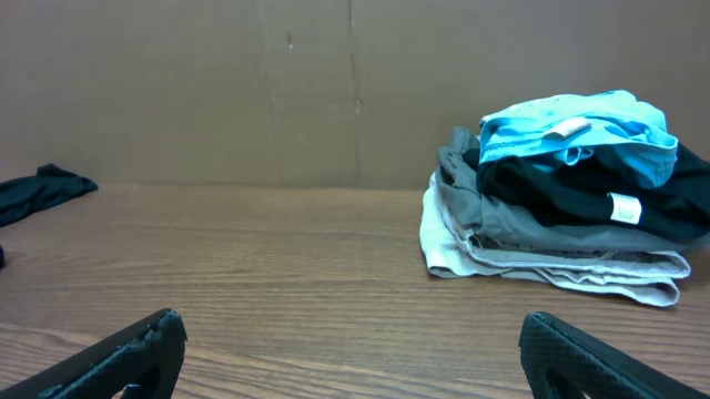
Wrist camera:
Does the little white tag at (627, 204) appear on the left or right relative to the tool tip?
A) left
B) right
B) right
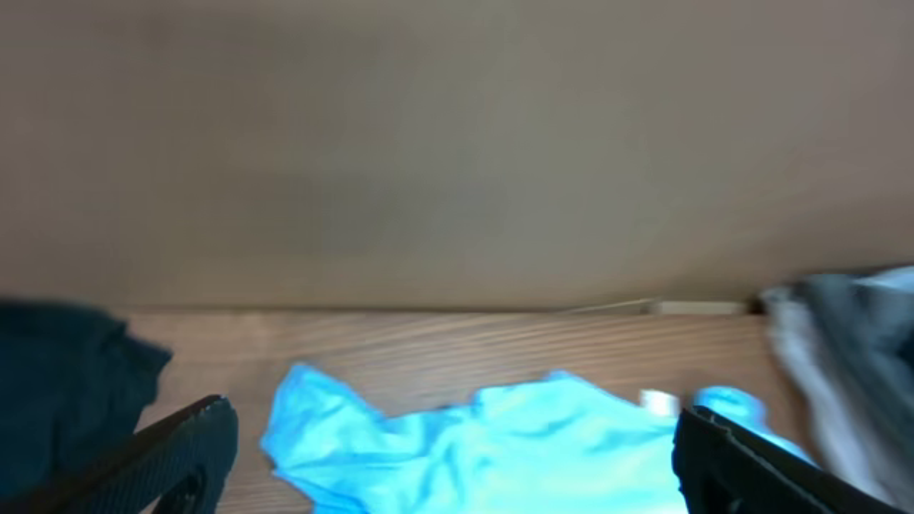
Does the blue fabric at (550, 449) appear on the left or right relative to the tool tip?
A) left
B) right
B) right
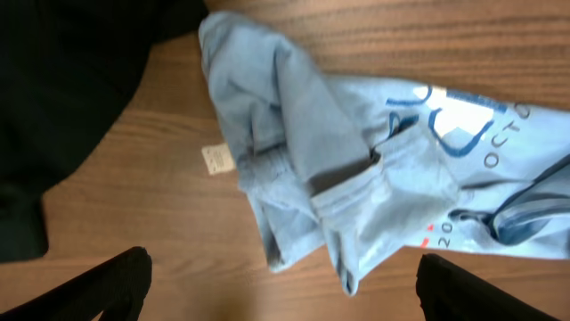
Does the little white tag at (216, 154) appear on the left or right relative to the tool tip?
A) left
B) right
A) left
